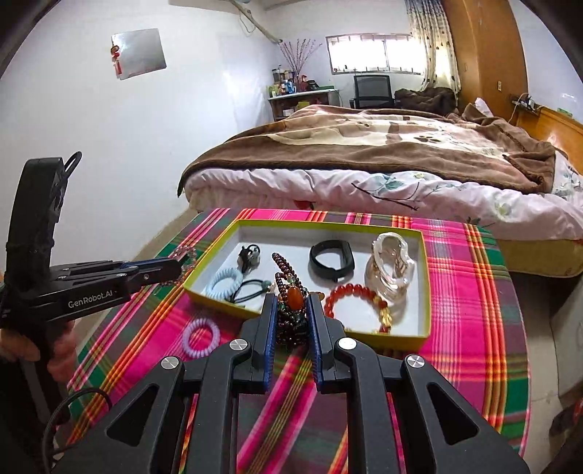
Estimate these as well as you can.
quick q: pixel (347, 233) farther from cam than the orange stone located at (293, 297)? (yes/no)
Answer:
Yes.
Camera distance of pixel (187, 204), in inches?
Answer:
About 61.1 in.
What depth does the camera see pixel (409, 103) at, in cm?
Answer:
About 169.6 cm.
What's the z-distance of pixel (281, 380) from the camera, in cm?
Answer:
Depth: 18.5 cm.
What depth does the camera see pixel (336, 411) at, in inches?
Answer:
It's 6.0 in away.
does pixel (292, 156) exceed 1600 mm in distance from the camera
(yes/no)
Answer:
No.
